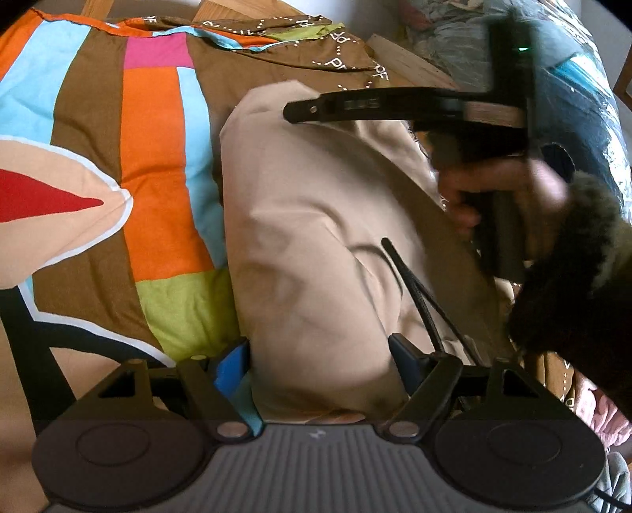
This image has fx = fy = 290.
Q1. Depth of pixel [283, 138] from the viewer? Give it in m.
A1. ~0.166 m

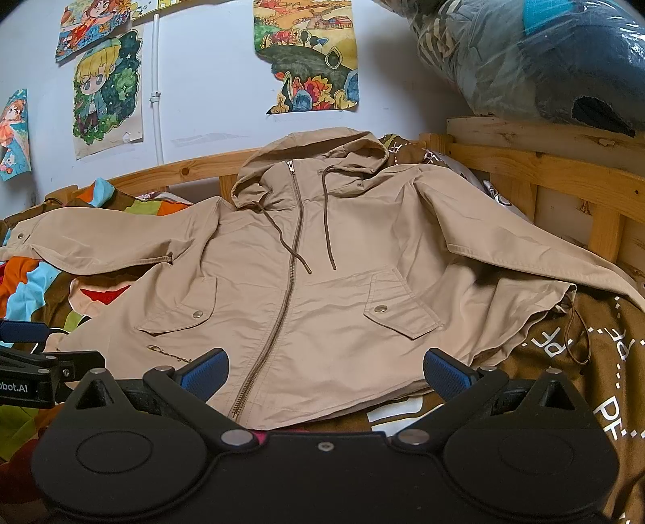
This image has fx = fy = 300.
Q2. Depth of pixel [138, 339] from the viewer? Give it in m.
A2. ~0.289 m

